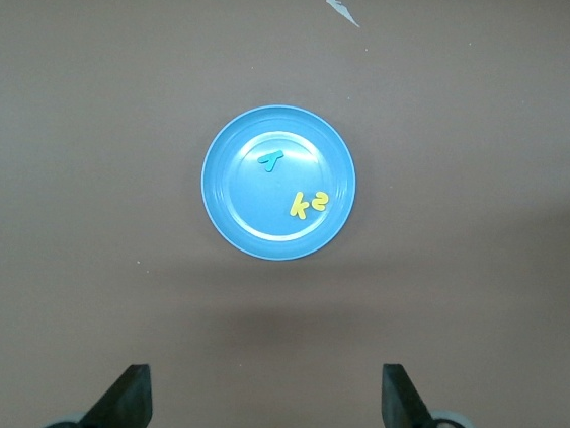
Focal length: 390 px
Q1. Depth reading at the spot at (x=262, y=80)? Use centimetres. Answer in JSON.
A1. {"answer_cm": 51.8}

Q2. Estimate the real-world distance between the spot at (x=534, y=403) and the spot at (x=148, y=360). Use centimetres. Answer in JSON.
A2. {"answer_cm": 55.8}

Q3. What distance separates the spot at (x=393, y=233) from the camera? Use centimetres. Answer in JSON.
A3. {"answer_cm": 53.2}

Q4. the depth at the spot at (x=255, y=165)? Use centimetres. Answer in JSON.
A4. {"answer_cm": 52.1}

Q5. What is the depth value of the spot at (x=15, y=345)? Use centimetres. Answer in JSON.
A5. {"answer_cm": 55.6}

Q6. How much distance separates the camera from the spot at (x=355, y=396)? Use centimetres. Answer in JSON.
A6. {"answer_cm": 55.2}

